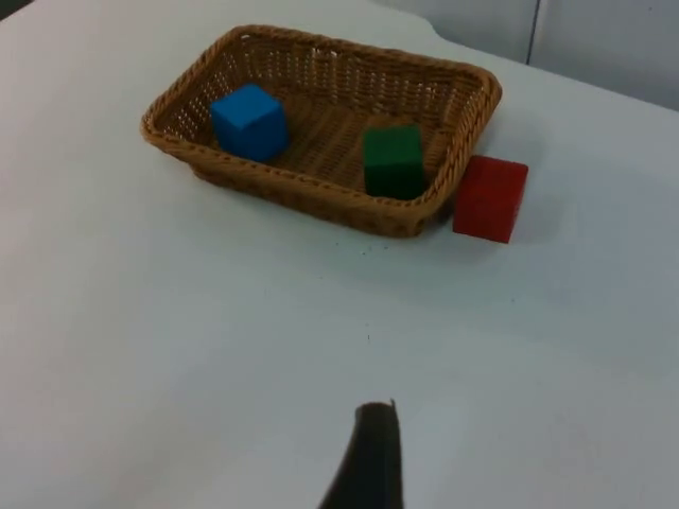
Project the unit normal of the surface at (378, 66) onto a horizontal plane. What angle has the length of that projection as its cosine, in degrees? 19 degrees.
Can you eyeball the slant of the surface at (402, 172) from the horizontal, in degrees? 86 degrees.
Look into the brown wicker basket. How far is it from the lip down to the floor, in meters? 0.06 m.
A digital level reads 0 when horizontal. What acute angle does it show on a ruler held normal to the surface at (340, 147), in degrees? 89 degrees.
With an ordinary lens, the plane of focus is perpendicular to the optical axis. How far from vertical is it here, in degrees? 50 degrees.
